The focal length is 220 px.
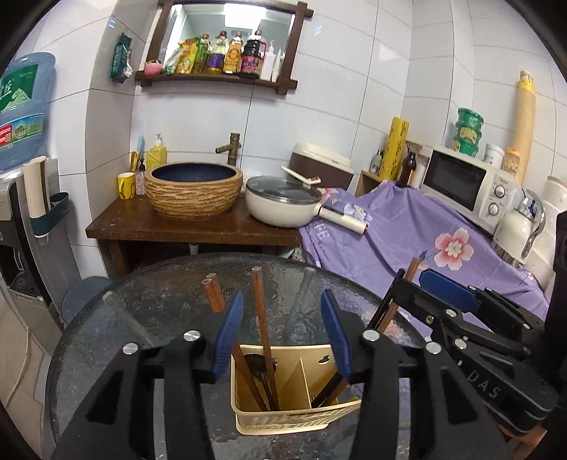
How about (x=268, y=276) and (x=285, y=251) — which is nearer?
(x=268, y=276)

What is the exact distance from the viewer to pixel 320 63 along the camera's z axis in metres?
0.841

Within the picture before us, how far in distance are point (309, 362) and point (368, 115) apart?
127.8cm

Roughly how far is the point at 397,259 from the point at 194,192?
0.740 m

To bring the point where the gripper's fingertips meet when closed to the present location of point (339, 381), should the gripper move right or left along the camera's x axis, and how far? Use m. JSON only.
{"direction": "right", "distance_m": 0.065}

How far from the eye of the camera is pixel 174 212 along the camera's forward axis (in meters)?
0.661

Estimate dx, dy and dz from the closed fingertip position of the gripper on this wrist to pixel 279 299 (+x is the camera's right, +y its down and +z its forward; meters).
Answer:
(-0.007, 0.104, 0.348)

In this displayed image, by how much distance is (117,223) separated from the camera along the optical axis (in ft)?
2.010

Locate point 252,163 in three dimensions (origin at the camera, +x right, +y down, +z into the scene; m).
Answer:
(-0.152, -0.383, 1.057)

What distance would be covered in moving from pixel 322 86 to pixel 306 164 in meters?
0.483

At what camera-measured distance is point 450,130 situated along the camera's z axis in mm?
750

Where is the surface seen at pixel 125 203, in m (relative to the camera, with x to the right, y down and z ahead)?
(-0.673, -0.149, 0.746)

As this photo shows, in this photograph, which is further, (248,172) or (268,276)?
(248,172)

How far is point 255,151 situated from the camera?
102.8 centimetres

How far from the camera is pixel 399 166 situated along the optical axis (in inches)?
40.27

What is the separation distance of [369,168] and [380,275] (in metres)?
0.783

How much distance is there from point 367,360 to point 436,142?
1.230m

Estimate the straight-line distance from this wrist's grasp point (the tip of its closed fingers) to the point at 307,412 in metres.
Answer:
0.116

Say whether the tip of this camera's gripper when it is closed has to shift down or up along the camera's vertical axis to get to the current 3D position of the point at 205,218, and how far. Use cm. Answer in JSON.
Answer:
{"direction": "up", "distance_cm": 10.4}

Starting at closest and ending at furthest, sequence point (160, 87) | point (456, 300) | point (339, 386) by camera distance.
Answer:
1. point (456, 300)
2. point (339, 386)
3. point (160, 87)

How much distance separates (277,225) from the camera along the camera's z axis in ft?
2.521

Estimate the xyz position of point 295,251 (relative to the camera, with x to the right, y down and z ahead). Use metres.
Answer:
(0.045, 0.045, 0.785)

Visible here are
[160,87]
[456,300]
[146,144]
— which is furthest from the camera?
[146,144]

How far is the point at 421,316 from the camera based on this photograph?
112 mm

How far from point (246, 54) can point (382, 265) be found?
1.031 meters

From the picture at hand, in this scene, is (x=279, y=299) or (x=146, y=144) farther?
(x=146, y=144)

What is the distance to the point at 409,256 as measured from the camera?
72.8 centimetres
